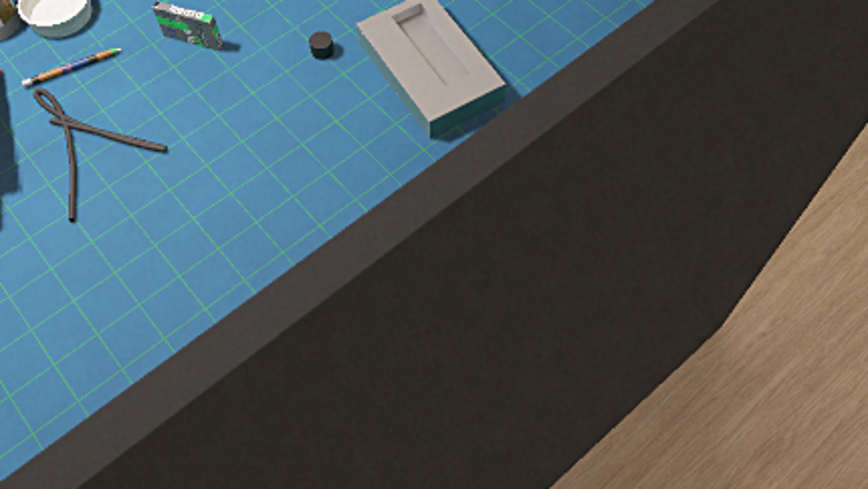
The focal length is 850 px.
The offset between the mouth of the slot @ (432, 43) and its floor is 0.5 inches.
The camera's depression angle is 62°.
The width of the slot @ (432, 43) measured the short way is 1.3 inches.
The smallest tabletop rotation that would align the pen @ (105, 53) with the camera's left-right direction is 26°.
